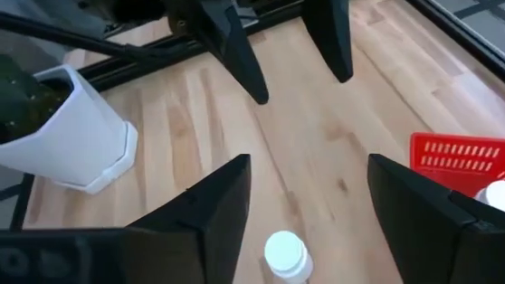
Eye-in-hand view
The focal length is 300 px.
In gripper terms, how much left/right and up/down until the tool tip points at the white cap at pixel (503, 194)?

The move is 18.3 cm to the right and 10.1 cm down.

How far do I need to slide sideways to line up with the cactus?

Something like 31.6 cm to the left.

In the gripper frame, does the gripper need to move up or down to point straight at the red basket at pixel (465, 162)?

In gripper coordinates, pointing straight at the red basket at pixel (465, 162) requires the gripper to move down.

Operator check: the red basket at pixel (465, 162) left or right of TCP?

Hmm, right.

